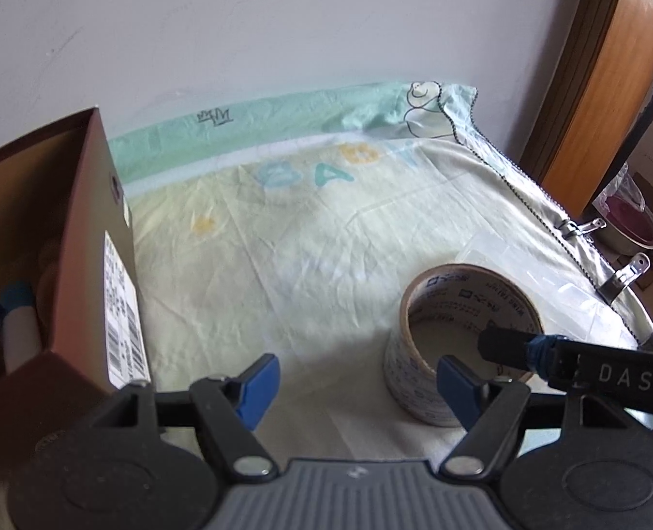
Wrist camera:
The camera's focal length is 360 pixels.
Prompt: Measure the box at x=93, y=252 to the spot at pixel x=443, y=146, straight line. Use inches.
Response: 13.7 in

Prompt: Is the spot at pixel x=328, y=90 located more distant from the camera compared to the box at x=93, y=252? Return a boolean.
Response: true

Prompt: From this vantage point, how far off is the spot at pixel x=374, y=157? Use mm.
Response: 350 mm

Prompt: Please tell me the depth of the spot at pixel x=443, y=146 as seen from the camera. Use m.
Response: 0.369 m

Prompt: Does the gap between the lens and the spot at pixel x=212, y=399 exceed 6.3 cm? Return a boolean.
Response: true

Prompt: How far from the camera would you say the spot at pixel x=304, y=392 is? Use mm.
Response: 207 mm

